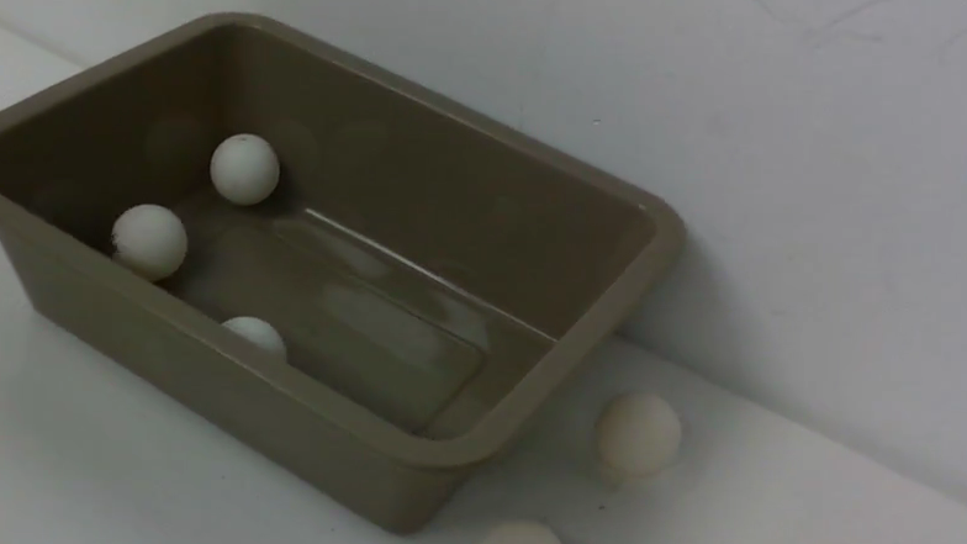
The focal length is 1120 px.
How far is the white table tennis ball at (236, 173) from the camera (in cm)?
64.9
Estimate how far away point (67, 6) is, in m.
0.741
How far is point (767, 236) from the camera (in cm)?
54.3
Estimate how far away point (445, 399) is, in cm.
56.7
